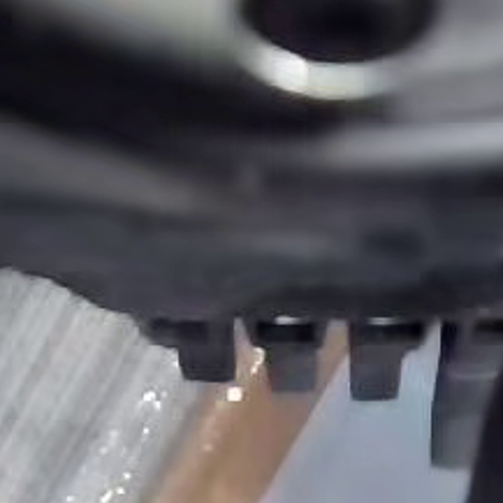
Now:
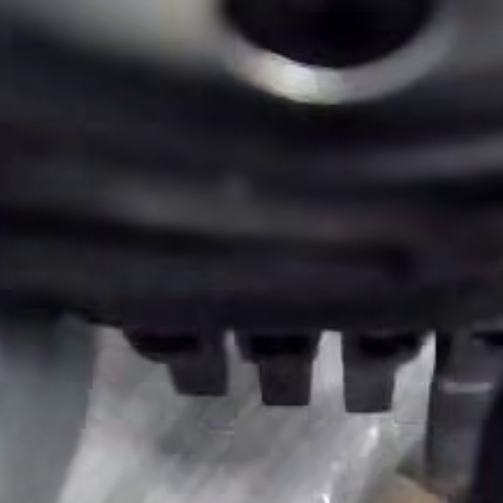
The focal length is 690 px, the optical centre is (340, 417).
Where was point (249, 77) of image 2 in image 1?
moved
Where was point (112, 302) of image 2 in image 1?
on the gripper
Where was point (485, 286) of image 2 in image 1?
on the gripper
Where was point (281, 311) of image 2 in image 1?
on the gripper
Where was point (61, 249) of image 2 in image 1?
on the gripper
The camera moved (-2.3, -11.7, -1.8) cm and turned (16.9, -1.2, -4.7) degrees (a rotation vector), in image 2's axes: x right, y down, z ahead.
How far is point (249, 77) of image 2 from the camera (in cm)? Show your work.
Same point in image 1: it moved, so can't triangulate
Depth ≈ 4.4 cm
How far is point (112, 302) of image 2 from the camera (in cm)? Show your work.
Same point in image 1: it moves with the camera, so can't triangulate
Depth ≈ 6.8 cm
